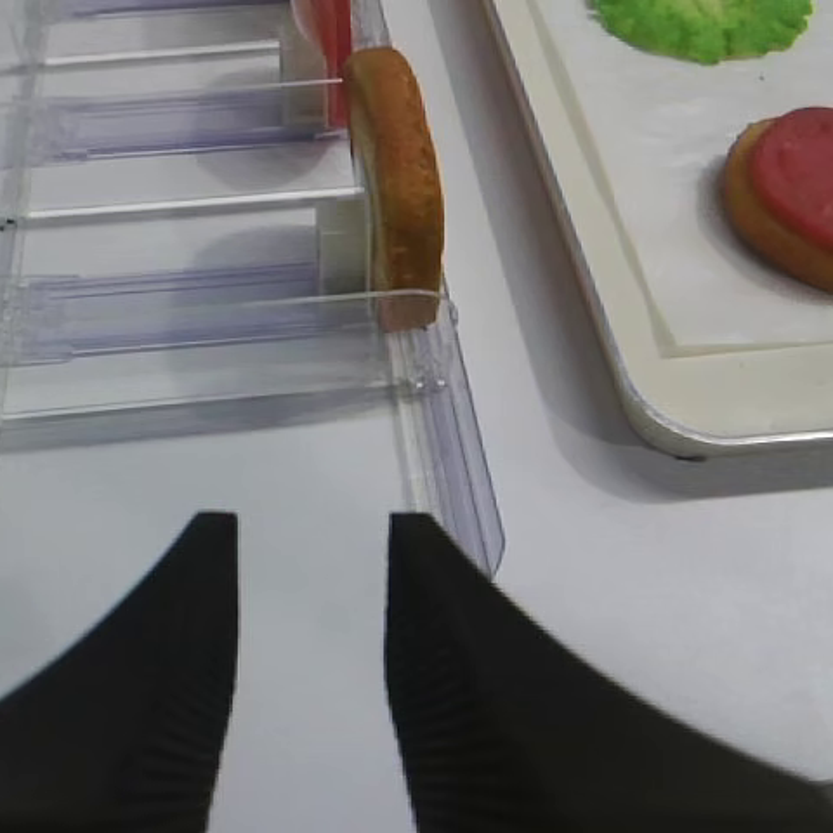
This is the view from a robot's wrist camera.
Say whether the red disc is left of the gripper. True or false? false
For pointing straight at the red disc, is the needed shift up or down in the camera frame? up
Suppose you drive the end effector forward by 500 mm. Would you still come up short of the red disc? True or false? false
